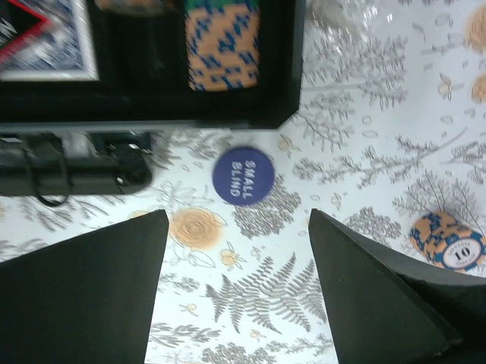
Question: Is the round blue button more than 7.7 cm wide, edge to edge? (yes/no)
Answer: No.

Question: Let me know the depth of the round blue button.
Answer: 22.6 cm.

